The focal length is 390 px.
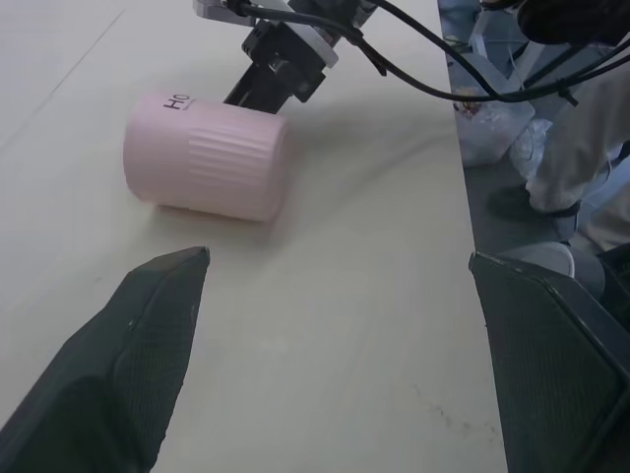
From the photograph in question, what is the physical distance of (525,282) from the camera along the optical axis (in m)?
0.077

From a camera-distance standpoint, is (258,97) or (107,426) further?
(258,97)

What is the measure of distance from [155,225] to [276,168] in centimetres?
10.2

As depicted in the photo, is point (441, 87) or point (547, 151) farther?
point (547, 151)

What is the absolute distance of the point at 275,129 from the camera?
247 mm

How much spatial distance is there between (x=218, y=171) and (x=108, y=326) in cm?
19.6

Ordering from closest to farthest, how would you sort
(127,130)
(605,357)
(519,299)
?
(605,357), (519,299), (127,130)

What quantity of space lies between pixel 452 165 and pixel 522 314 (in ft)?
0.903

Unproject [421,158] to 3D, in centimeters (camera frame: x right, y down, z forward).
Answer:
(9.1, -6.8, 33.2)

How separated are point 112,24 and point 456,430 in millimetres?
568

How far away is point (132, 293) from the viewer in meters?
0.070

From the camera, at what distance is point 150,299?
0.067 metres

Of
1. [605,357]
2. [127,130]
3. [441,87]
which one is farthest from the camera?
[441,87]

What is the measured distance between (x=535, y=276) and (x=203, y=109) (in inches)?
9.03

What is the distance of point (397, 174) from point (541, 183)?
3.106ft

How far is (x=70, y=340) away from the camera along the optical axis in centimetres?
6.4

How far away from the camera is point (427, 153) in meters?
0.336

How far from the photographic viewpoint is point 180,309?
80 mm

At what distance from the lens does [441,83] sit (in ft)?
1.278

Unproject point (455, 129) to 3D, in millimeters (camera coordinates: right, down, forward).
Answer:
(129, -100, 355)

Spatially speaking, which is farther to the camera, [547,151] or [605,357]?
[547,151]

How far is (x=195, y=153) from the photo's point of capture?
24.5 cm

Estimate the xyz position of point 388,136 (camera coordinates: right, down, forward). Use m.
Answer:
(0.065, -0.090, 0.345)
